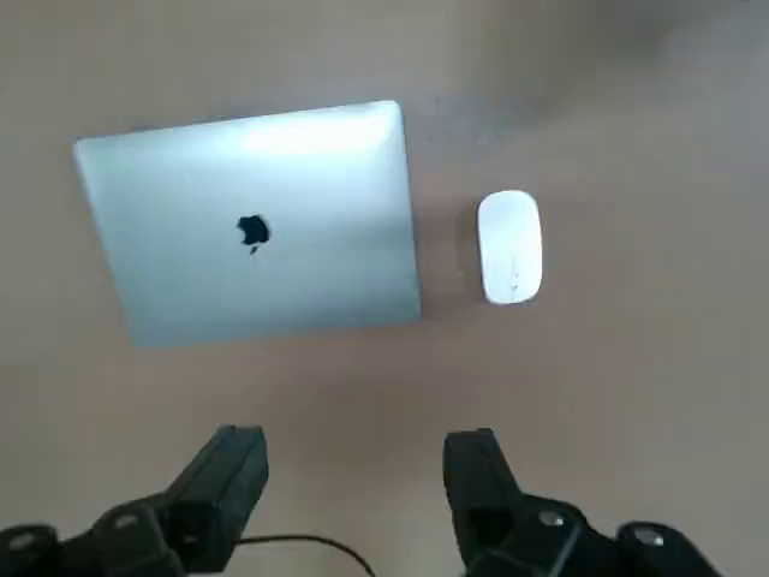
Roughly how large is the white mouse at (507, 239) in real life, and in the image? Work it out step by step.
Actual size ~ 11.2 cm
Endpoints: (505, 190), (511, 303)
Size in the image = sqrt((511 - 505)**2 + (303 - 190)**2) = 113 px
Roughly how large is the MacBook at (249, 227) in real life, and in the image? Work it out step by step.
Actual size ~ 30.4 cm
Endpoints: (103, 244), (409, 210)
Size in the image = sqrt((409 - 103)**2 + (244 - 210)**2) = 308 px
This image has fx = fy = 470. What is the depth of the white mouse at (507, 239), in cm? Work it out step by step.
Distance = focal length * actual size / size in the image = 470 * 11.2 / 113 = 46.6 cm
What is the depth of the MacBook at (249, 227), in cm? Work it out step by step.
Distance = focal length * actual size / size in the image = 470 * 30.4 / 308 = 46.4 cm
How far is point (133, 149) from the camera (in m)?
0.430
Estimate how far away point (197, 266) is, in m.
0.460
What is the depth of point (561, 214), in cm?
45.5
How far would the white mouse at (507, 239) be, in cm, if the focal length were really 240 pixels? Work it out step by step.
Distance = focal length * actual size / size in the image = 240 * 11.2 / 113 = 23.8 cm
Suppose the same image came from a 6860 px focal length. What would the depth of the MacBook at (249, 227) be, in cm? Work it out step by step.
Distance = focal length * actual size / size in the image = 6860 * 30.4 / 308 = 677.1 cm
